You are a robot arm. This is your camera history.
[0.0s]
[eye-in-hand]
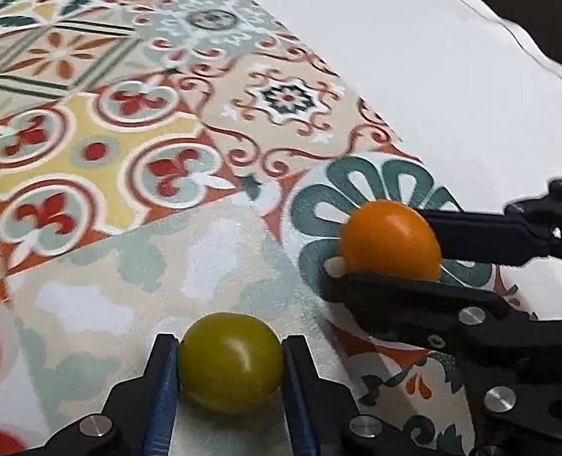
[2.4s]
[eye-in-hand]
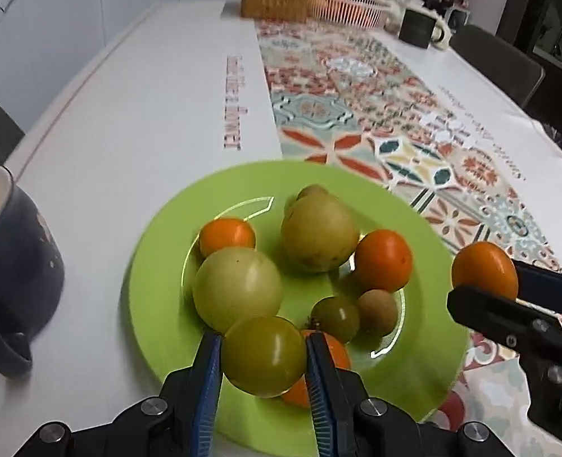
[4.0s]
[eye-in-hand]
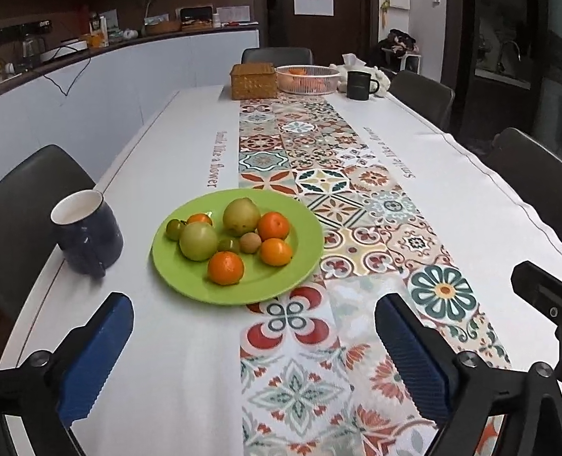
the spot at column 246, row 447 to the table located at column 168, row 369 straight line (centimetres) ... 11
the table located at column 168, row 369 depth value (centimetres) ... 26
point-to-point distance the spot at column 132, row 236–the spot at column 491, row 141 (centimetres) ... 255
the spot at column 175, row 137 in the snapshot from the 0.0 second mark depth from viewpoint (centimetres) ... 18
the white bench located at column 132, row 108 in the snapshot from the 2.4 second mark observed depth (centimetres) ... 37
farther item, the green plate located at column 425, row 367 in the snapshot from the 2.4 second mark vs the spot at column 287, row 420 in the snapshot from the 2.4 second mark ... green plate located at column 425, row 367 in the snapshot from the 2.4 second mark
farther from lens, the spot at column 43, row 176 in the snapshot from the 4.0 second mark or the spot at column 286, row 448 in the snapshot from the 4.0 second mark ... spot at column 43, row 176 in the snapshot from the 4.0 second mark
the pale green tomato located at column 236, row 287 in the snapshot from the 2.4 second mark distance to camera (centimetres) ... 17
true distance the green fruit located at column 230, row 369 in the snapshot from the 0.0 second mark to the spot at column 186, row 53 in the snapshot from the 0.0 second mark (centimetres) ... 18
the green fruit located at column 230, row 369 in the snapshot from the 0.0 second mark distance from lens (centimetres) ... 10
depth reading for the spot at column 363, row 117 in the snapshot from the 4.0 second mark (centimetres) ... 83
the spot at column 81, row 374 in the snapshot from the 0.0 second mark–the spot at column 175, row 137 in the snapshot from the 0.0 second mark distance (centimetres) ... 11
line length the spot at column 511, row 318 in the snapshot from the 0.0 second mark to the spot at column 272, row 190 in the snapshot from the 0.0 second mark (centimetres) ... 11
